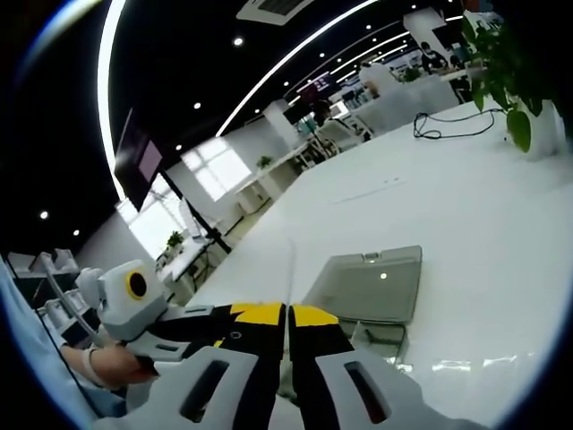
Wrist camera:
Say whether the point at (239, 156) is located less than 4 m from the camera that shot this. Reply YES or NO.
NO

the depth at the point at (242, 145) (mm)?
5492 mm

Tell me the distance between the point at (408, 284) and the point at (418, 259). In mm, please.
37 mm

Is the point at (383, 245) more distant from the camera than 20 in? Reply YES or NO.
NO

